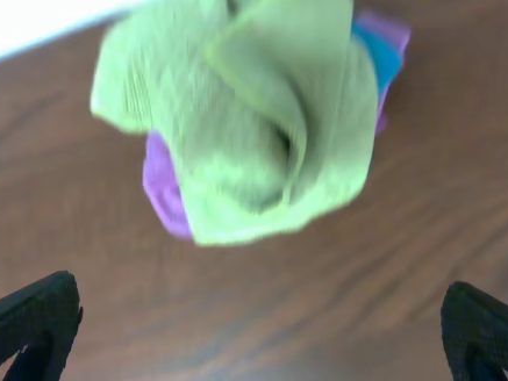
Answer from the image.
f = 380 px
Query: How far in the gripper's pointing direction does the purple cloth at pixel (161, 179) lie beyond the fingertips? Tell me briefly.
Result: 187 mm in the pointing direction.
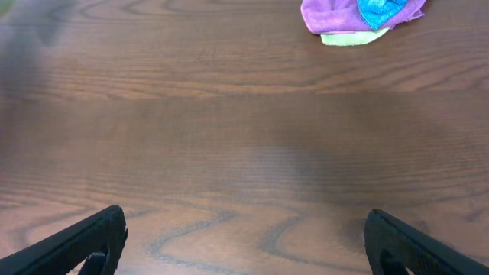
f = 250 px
Query: How far in the gripper's pointing direction does the bright blue cloth at pixel (372, 11) lie beyond the fingertips? Tell me briefly.
Result: 336 mm in the pointing direction.
